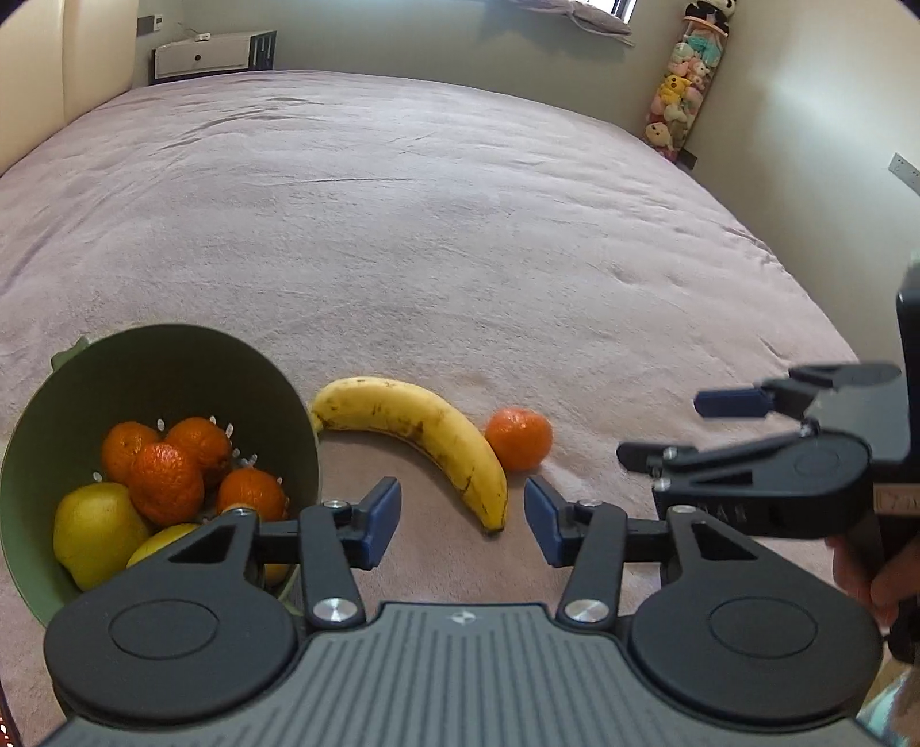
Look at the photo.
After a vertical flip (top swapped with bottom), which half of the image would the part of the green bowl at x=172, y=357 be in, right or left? left
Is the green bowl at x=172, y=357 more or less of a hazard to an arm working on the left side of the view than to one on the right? more
